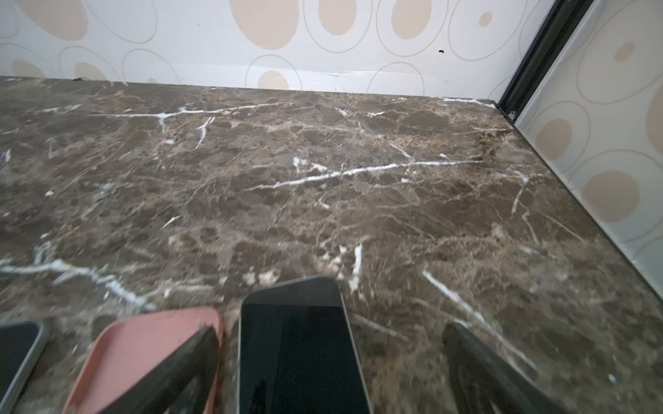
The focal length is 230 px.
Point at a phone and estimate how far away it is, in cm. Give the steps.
Location: (300, 373)
Endpoints: (239, 345), (354, 345)
Apparent span = 354 - 239 = 115 px
Real span ≈ 7.2 cm
Depth = focal length · real span / apparent span = 230 · 7.2 / 115 = 14.4 cm
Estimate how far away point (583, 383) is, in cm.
14.4
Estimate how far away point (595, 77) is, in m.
0.300
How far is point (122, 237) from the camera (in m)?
0.201
